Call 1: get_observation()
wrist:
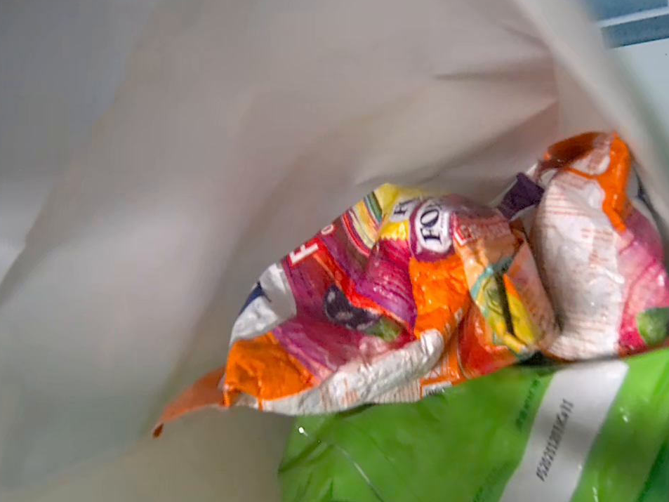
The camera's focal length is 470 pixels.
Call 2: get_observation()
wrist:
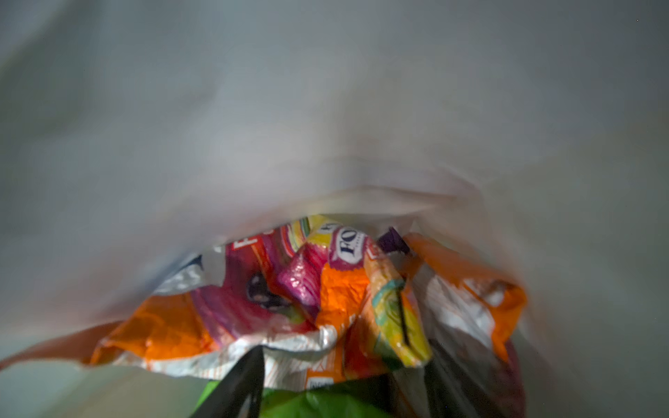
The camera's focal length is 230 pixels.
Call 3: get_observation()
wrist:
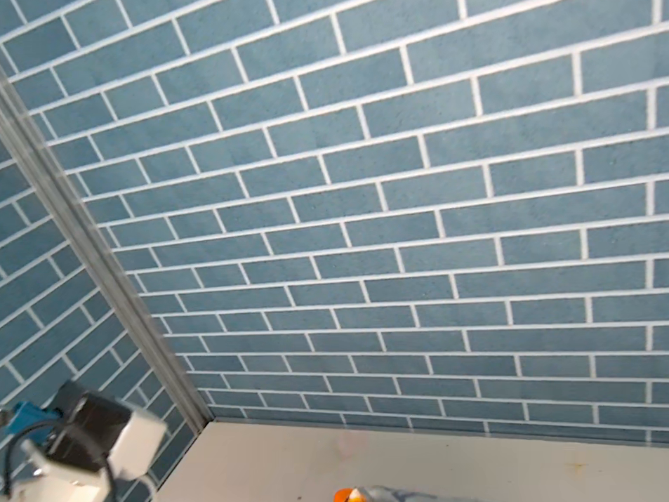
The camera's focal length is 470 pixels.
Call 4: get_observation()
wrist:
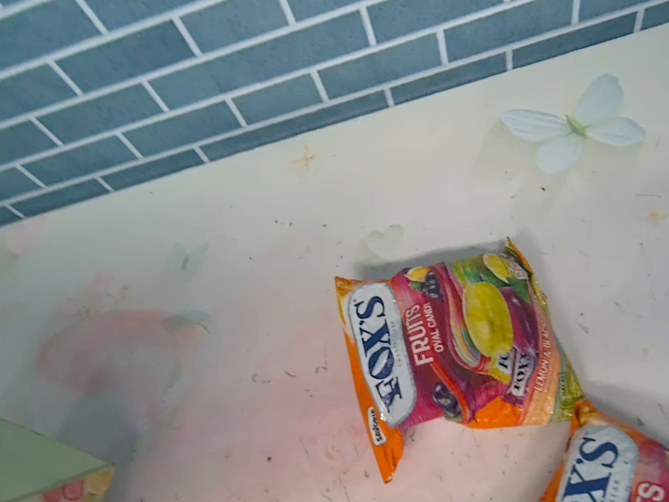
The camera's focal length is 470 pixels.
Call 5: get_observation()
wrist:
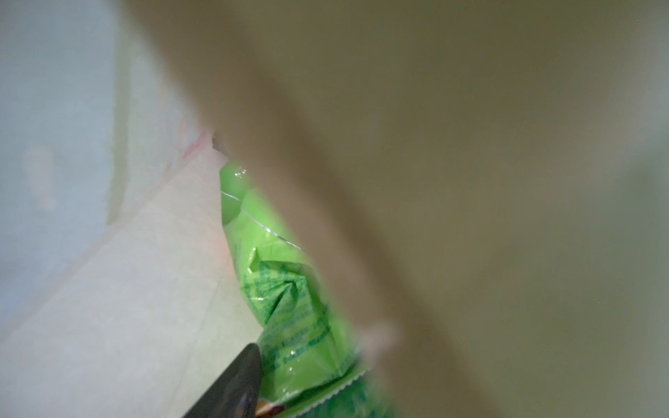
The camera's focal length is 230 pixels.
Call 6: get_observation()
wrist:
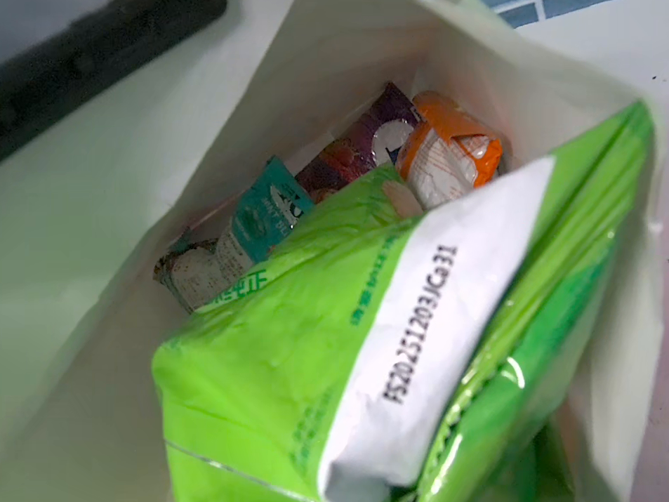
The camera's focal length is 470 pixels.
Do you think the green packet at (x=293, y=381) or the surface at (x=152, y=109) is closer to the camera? Of the green packet at (x=293, y=381) and the surface at (x=152, y=109), the camera is closer to the green packet at (x=293, y=381).
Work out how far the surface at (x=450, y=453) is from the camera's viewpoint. The camera sees the surface at (x=450, y=453) at a depth of 2.8 in.
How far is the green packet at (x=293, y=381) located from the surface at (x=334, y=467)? The segment joining the green packet at (x=293, y=381) and the surface at (x=334, y=467) has a length of 0.7 in.
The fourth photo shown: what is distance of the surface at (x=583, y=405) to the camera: Along the camera's viewing axis, the surface at (x=583, y=405) is 10.3 in out.
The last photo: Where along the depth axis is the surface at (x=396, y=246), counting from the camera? The estimated depth of the surface at (x=396, y=246) from the camera is 3.2 in.
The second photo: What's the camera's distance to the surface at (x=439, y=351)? The surface at (x=439, y=351) lies at roughly 3.3 in from the camera.
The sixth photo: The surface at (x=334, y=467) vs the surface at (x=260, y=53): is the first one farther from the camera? No
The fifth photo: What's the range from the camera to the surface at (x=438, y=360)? The estimated depth of the surface at (x=438, y=360) from the camera is 3.2 in.
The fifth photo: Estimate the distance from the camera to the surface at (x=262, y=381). Looking through the camera, the surface at (x=262, y=381) is about 3.5 in away.
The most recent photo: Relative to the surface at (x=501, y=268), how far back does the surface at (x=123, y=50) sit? Depth-wise, the surface at (x=123, y=50) exceeds the surface at (x=501, y=268) by 0.8 in.
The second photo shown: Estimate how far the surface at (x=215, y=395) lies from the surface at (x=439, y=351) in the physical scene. A string stretched from the surface at (x=439, y=351) to the surface at (x=215, y=395) would measure 2.9 in.
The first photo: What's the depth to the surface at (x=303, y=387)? The camera is separated from the surface at (x=303, y=387) by 6.0 in.
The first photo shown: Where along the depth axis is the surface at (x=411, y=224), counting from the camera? The distance from the camera to the surface at (x=411, y=224) comes out to 5.9 in.
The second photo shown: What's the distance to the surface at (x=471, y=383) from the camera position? The surface at (x=471, y=383) appears at a camera distance of 2.7 in.
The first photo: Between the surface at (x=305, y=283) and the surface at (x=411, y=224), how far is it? The vector from the surface at (x=411, y=224) to the surface at (x=305, y=283) has a length of 1.6 in.
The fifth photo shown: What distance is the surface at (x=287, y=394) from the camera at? From the look of it, the surface at (x=287, y=394) is 3.4 in from the camera.
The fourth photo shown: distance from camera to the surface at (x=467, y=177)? The image puts the surface at (x=467, y=177) at a depth of 16.2 in.
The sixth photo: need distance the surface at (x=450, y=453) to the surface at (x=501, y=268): The distance separating the surface at (x=450, y=453) and the surface at (x=501, y=268) is roughly 1.1 in.
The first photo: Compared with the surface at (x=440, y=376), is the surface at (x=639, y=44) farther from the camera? Yes
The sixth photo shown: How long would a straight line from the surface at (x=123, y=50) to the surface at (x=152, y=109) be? The direct distance between the surface at (x=123, y=50) and the surface at (x=152, y=109) works out to 0.6 in.
